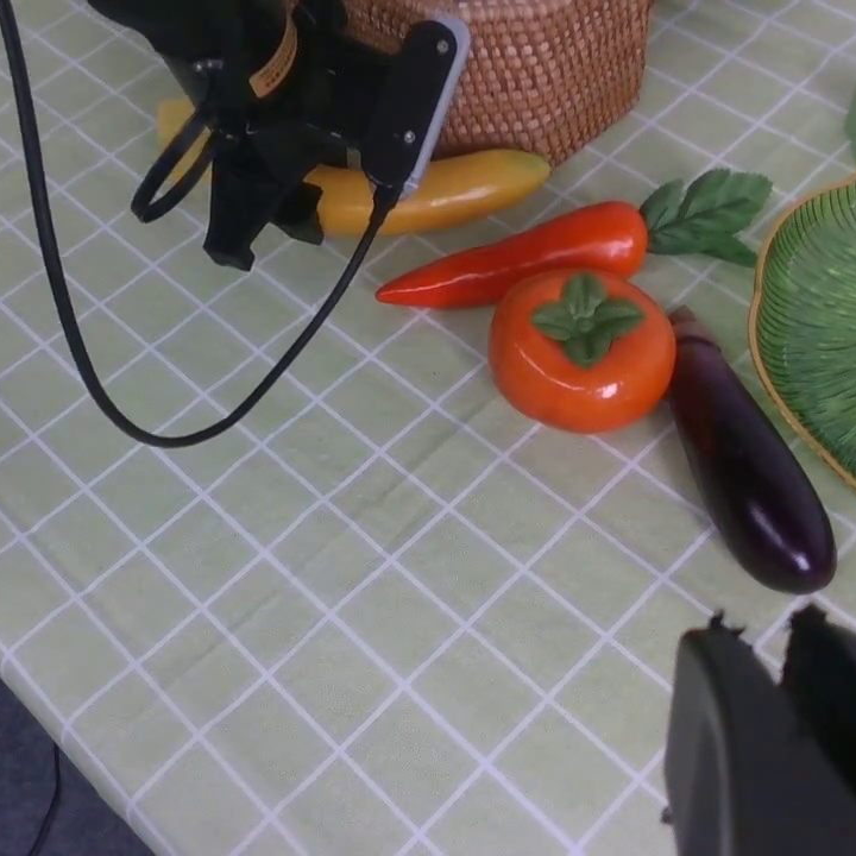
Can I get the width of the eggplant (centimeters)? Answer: Side to side, the width of the eggplant is about 4.1 cm.
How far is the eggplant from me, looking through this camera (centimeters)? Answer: From the viewpoint of this photo, the eggplant is 47.9 cm away.
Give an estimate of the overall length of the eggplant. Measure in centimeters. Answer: Based on the photo, the length of the eggplant is estimated at 13.7 cm.
